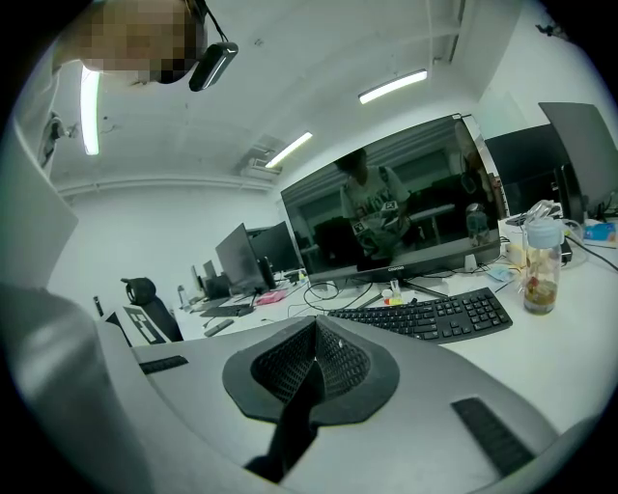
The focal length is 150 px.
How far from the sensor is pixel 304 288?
82.9cm

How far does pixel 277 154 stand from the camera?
2505 mm

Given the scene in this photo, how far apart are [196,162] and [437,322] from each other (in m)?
4.074

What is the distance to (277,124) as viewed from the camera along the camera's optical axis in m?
2.482

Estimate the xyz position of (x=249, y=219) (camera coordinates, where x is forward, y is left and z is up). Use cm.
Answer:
(342.0, 161.5, 67.4)

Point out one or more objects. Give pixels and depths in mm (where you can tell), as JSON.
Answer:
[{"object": "keyboard", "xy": [425, 314], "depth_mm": 256}, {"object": "wide monitor", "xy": [407, 208], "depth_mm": 329}, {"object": "clear bottle", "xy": [541, 266]}]

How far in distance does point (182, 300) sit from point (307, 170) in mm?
3300

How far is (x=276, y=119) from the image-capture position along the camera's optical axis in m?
2.326

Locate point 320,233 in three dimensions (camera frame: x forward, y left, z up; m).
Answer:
(0.466, -0.018, 0.044)

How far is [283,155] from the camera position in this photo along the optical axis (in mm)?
2559

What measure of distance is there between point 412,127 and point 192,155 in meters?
3.674

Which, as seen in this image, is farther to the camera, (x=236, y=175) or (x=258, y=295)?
(x=236, y=175)

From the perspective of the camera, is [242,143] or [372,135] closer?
[372,135]

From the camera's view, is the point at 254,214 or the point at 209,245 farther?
the point at 254,214

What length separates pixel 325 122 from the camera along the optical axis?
2608mm

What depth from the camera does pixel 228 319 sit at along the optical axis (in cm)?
62.5

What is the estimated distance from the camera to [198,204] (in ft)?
8.196

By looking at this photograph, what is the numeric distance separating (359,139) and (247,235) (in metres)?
2.964
